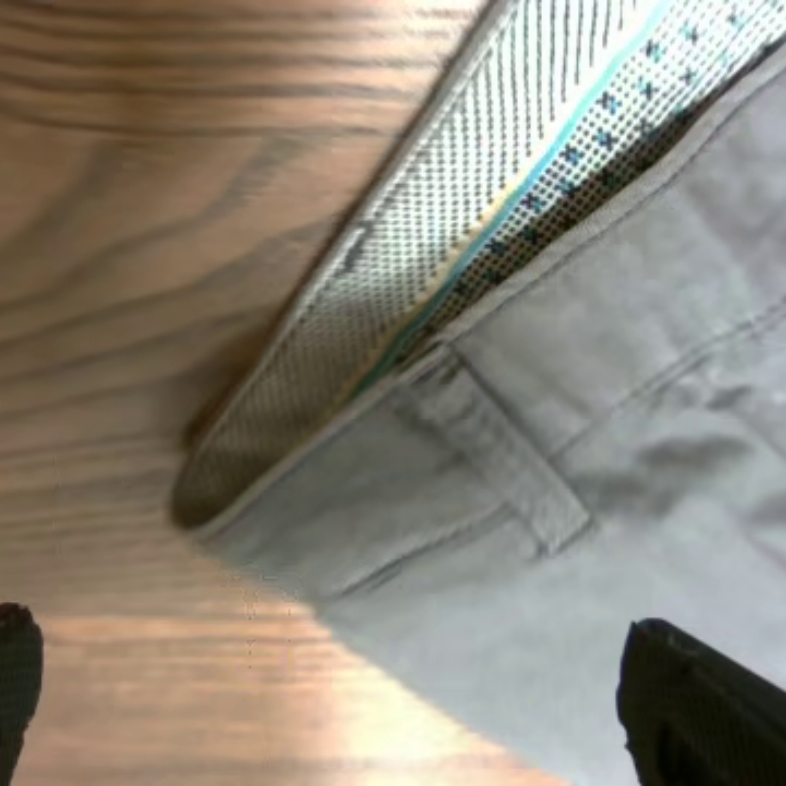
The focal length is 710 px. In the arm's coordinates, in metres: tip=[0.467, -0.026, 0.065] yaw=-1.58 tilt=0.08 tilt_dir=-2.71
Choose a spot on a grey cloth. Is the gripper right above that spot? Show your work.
Grey cloth: pixel (697, 439)
Going straight down, the gripper lands at: (321, 390)
Gap right in the image ~ 0.086 m
Gap up in the image ~ -0.012 m
Image right, in the arm's axes = (cos(yaw), sin(yaw)) = (cos(-1.58), sin(-1.58)) = (-0.009, -1.000)
Image up, in the arm's axes = (-sin(yaw), cos(yaw)) = (1.000, -0.009)
Move = gap right * image right + gap up * image up = 0.086 * (-0.009, -1.000) + (-0.012) * (1.000, -0.009) = (-0.013, -0.086) m
New position = tip + move = (0.467, -0.026) + (-0.013, -0.086) = (0.454, -0.112) m
Distance to move = sqrt((-0.013)**2 + (-0.086)**2) = 0.087 m
Lined up (within 0.02 m)? 0.087 >= 0.02, so no
